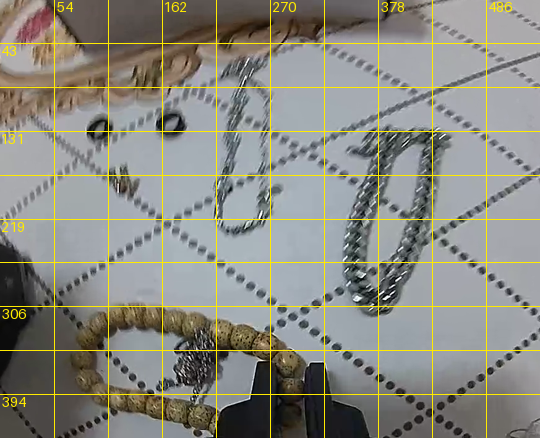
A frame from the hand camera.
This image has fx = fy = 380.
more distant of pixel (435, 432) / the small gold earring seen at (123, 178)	small gold earring seen at (123, 178)
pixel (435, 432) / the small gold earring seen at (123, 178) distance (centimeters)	16
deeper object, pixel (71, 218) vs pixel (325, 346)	pixel (71, 218)
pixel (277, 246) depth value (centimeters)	14
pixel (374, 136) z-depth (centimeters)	15
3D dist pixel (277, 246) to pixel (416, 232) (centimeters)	5
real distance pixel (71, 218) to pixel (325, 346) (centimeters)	12
